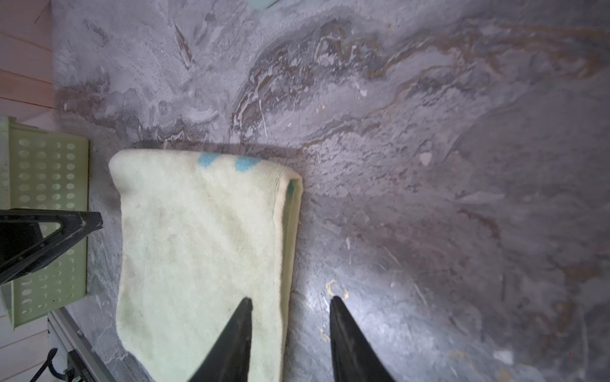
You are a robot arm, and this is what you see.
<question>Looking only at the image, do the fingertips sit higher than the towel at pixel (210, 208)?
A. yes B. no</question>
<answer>B.</answer>
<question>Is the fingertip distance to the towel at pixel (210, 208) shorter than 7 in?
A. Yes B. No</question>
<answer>A.</answer>
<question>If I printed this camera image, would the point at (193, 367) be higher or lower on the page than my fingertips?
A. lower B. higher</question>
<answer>A.</answer>
